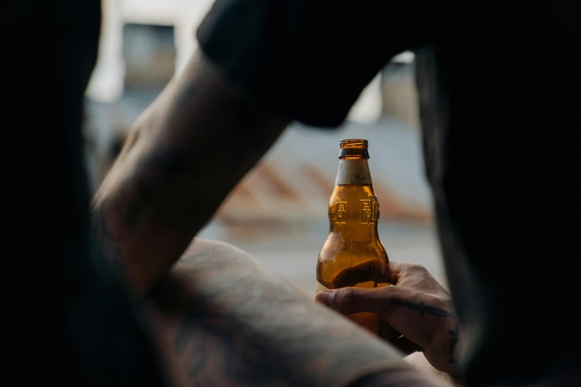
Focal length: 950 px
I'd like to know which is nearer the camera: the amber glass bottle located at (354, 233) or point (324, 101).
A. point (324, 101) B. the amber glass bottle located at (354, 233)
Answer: A
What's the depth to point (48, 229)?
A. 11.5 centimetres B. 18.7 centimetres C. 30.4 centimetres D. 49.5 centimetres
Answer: D
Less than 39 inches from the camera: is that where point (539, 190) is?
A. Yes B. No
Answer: A
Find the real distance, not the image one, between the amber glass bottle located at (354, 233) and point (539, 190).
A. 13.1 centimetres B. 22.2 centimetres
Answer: B
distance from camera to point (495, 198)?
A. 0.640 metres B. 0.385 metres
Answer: A
